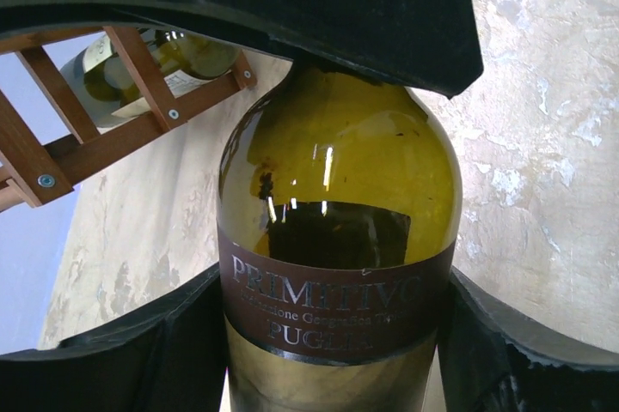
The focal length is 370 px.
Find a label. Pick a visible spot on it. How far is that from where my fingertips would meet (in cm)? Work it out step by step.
Where the fingertips would meet: pixel (338, 269), depth ≈ 14.8 cm
Label: pixel (326, 317), depth ≈ 9.1 cm
Forward = object depth − fingertip depth = 9.1 − 14.8 = -5.7 cm
Right of the fingertips ≈ 0.0 cm
Down from the fingertips ≈ 0.3 cm
Total distance = √(forward² + right² + down²) = √((-5.7)² + 0.0² + 0.3²) = 5.7 cm
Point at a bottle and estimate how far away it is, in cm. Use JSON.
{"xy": [340, 178], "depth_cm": 8.8}
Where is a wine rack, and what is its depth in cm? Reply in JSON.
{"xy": [39, 173], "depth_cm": 21.5}
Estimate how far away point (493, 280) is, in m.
0.223
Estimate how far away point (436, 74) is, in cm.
9.4
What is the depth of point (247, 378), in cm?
10.6
